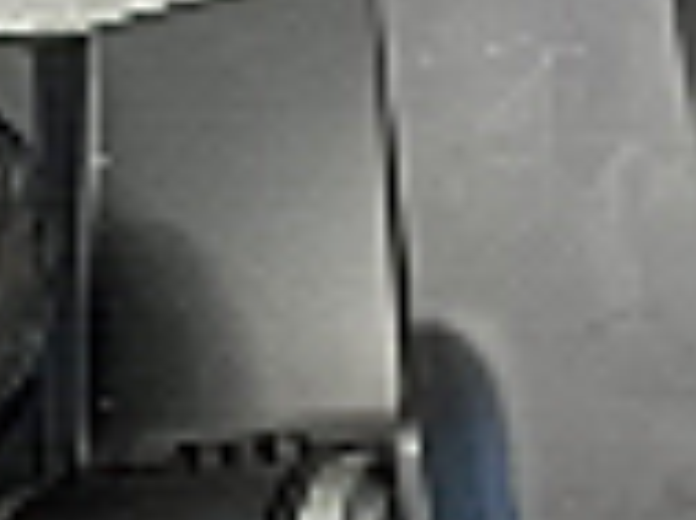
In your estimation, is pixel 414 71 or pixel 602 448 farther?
pixel 414 71

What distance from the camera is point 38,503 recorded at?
0.37m

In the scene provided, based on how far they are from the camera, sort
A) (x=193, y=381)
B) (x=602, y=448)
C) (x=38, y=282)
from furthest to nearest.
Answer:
1. (x=193, y=381)
2. (x=38, y=282)
3. (x=602, y=448)

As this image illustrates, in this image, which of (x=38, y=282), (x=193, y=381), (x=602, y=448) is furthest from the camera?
(x=193, y=381)

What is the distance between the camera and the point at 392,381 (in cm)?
44.0

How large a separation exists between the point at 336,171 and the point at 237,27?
0.10m

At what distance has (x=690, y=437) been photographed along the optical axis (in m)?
0.37

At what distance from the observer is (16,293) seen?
1.325 feet

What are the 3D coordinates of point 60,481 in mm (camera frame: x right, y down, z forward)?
(-118, 92, 407)

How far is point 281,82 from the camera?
49.8 cm

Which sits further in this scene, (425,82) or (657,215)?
(425,82)

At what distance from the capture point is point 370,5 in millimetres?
467

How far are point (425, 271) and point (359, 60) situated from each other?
0.12 m

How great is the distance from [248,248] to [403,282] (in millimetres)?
93

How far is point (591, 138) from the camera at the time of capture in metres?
0.40

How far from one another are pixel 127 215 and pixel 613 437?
27.1 centimetres

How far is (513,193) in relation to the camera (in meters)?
0.41

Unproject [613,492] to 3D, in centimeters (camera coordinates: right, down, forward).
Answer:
(10.0, 8.8, 37.1)

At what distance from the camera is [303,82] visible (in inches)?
19.37

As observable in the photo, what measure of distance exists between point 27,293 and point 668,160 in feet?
0.87

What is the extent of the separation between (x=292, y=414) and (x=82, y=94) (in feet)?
0.70

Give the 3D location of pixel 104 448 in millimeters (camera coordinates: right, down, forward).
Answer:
(-120, 94, 490)
